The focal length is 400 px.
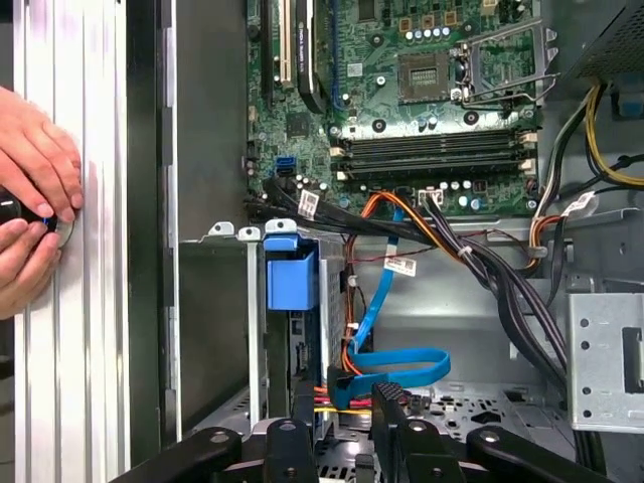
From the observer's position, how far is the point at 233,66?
0.337 metres

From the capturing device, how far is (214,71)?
0.967 ft

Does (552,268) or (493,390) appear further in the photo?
(493,390)

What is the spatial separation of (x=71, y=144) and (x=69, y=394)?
0.897 feet

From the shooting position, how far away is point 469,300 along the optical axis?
0.343 meters

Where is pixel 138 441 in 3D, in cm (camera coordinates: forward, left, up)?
(21.1, 9.7, -10.4)

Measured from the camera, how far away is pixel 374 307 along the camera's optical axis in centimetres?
29.1

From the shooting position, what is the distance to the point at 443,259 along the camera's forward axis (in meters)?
0.348

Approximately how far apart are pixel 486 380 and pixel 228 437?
0.292 meters

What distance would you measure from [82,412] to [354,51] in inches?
18.16

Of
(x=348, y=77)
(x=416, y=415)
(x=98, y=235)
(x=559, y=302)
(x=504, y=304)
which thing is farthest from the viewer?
(x=98, y=235)

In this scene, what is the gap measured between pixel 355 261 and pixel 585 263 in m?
0.165

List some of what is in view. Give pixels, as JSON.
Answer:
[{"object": "bright blue flat data cable", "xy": [405, 356]}]

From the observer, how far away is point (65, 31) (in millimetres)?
446

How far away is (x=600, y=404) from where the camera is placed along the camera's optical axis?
175 millimetres

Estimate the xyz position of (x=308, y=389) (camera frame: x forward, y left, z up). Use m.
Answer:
(0.146, 0.004, -0.052)

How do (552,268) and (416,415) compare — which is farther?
(416,415)

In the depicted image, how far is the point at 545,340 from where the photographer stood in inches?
10.04
